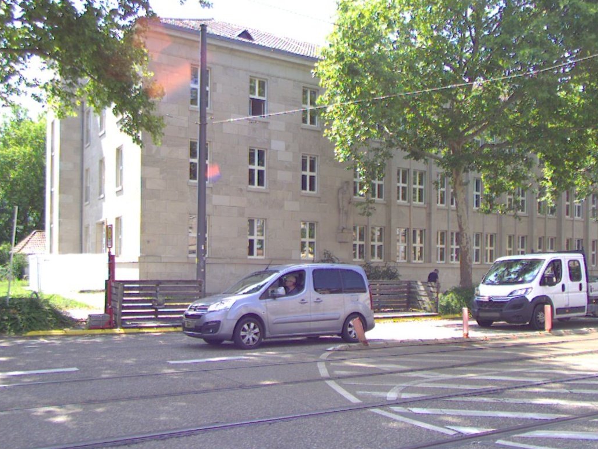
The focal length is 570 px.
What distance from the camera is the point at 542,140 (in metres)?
24.8

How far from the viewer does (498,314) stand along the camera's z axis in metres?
17.0

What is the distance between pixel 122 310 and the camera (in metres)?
16.7

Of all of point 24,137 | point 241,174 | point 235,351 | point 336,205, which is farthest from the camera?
point 24,137

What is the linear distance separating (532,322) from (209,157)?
1705 cm

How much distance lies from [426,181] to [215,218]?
14930mm

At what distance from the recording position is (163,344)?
11.2 metres

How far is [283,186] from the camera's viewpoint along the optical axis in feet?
100

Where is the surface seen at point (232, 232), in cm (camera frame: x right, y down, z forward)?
(-339, 38, 2869)

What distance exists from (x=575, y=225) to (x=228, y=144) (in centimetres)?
2995

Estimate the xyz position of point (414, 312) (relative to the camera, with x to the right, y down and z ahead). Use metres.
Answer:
(4.20, 3.09, 21.05)

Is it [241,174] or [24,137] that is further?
[24,137]

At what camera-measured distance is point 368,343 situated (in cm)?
1163

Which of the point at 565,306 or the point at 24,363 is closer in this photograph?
the point at 24,363

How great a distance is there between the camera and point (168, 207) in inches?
1056

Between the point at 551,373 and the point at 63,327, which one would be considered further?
the point at 63,327

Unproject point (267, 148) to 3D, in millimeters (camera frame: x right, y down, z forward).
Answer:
(-1701, -3811, 30091)

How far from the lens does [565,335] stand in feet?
45.3

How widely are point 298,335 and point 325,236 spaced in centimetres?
1844

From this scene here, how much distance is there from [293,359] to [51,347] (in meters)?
4.69

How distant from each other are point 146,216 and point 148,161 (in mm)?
2512

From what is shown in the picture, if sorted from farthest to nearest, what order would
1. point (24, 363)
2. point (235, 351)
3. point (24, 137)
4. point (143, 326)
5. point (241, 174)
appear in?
point (24, 137) > point (241, 174) > point (143, 326) > point (235, 351) > point (24, 363)

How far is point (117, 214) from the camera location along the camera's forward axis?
1163 inches
